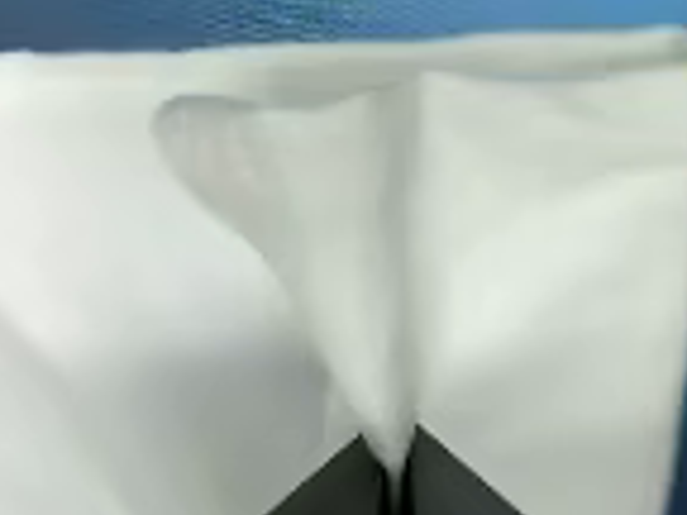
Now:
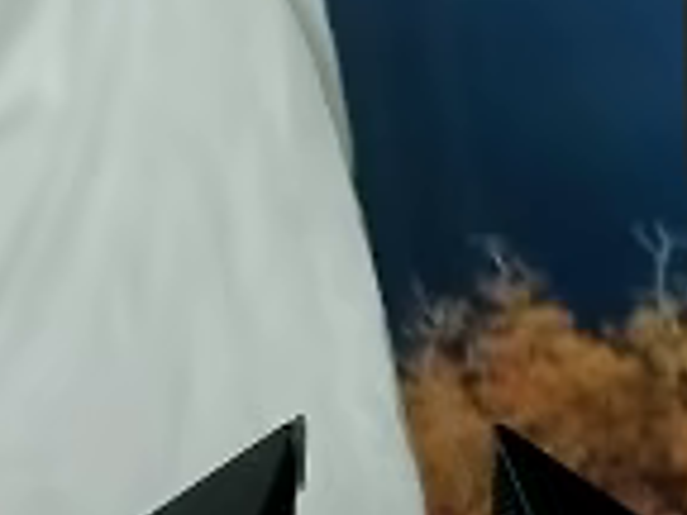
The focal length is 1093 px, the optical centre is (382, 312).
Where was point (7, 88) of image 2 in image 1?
out of view
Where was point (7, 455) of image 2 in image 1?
out of view
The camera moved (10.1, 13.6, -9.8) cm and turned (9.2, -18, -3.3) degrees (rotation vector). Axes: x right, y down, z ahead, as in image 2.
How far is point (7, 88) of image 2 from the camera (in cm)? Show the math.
Match in image 1: out of view, so can't triangulate
Depth by eye ≈ 39.5 cm
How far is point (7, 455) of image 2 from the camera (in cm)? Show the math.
Match in image 1: out of view, so can't triangulate
Depth by eye ≈ 45.1 cm
